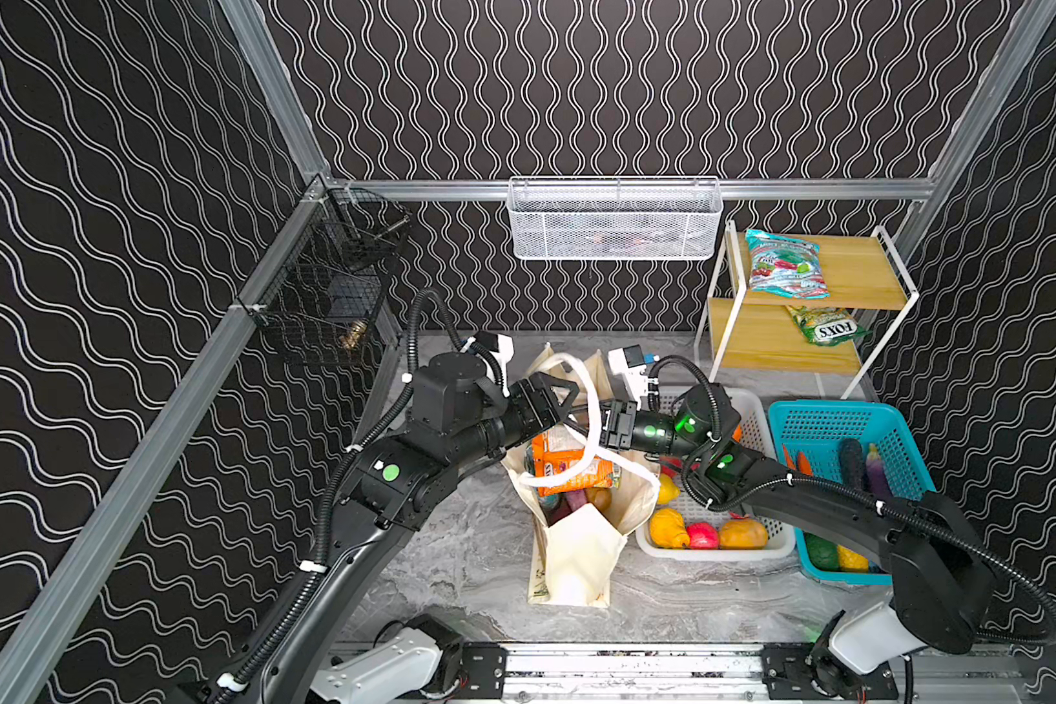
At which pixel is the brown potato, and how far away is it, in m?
(601, 496), 0.856 m
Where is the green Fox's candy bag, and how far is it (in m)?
(826, 326), 0.978 m
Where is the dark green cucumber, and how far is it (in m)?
(851, 449), 0.976 m
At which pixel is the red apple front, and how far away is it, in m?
(702, 535), 0.832 m
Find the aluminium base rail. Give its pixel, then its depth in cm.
(652, 674), 77.1 cm
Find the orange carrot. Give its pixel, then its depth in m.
(803, 464), 0.980 m
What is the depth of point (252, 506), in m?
0.761
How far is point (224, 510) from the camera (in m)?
0.707
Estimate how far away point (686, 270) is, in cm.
113.4
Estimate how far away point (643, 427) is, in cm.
63.7
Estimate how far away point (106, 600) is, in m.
0.533
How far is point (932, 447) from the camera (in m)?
0.974
